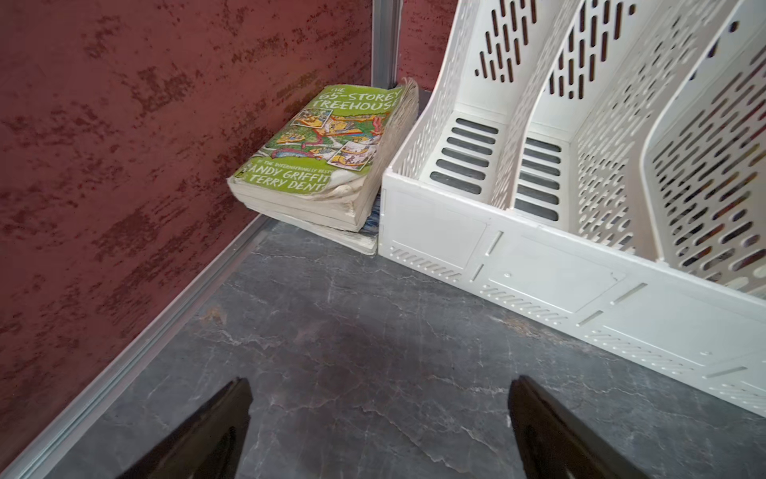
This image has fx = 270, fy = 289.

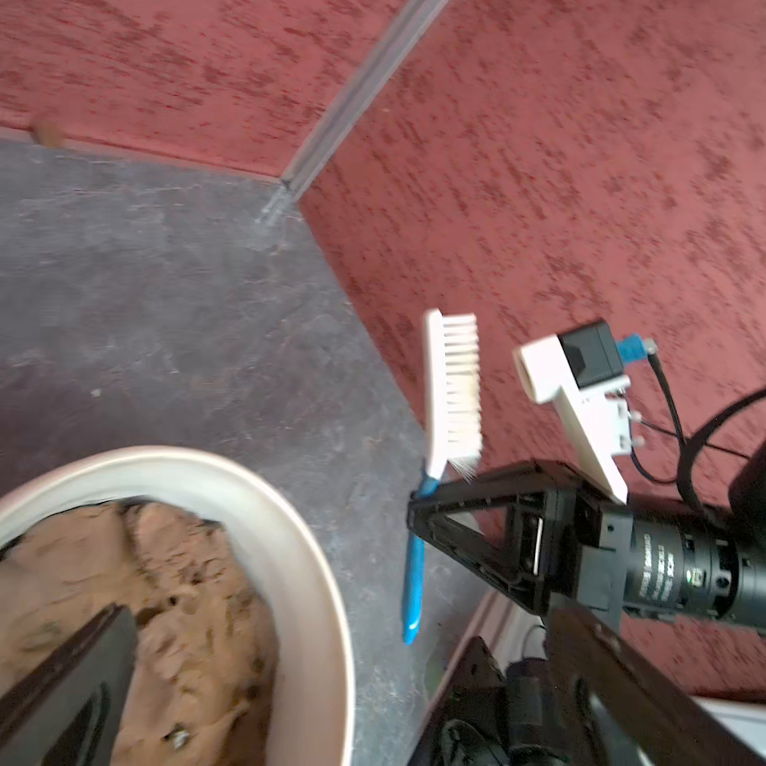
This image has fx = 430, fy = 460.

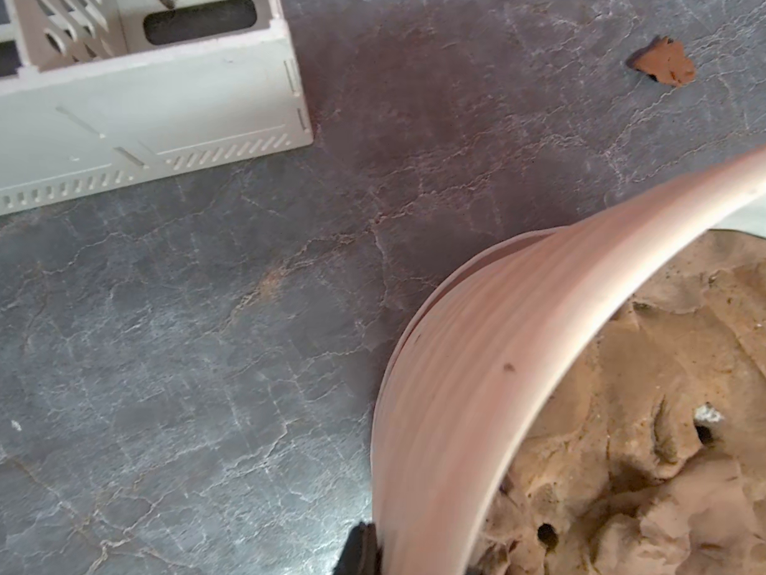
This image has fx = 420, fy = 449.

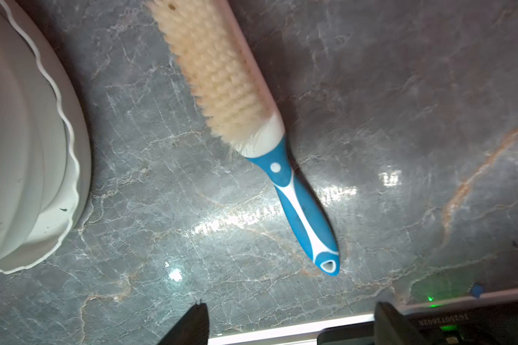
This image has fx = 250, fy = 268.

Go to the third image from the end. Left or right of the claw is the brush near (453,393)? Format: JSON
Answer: {"estimate": "right"}
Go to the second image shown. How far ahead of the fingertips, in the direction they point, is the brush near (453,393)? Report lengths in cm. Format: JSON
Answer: {"estimate_cm": 15.8}
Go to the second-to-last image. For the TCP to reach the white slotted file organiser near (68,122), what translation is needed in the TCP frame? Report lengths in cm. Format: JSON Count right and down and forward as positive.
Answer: {"right_cm": -12.4, "down_cm": -7.5, "forward_cm": 10.5}
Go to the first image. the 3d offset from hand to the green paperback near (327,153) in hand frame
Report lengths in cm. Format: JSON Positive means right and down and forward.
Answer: {"right_cm": -5.0, "down_cm": -3.9, "forward_cm": 20.3}
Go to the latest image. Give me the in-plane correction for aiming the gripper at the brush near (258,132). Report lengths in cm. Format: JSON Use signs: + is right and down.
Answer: {"right_cm": -1.7, "down_cm": -5.0}
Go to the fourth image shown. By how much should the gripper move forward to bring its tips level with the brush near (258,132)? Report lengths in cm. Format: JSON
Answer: {"estimate_cm": 6.7}
